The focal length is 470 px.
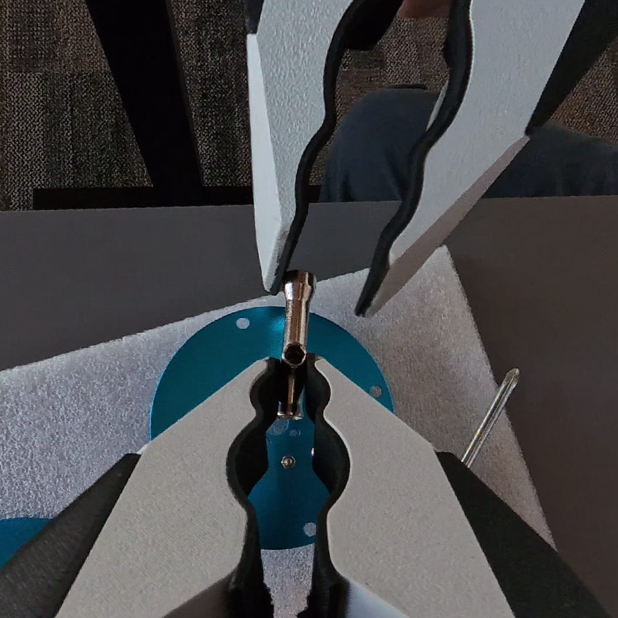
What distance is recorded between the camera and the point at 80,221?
0.185 m

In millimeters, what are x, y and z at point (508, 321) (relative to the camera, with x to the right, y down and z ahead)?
(77, 8, 188)

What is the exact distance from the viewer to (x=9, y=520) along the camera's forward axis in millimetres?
142

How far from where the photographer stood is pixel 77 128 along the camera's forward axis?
1006 mm

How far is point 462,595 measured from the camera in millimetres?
62

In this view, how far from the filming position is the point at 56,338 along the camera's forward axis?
6.64 inches

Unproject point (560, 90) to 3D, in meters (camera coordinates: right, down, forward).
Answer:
(0.060, -0.050, 0.129)

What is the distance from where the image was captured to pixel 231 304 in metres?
0.179

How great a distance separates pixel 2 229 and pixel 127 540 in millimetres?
153

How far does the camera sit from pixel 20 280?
0.175 metres

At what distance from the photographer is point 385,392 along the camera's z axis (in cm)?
15.6

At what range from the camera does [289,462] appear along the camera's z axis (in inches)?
5.68

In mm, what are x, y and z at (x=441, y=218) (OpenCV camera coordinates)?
(36, -22, 140)
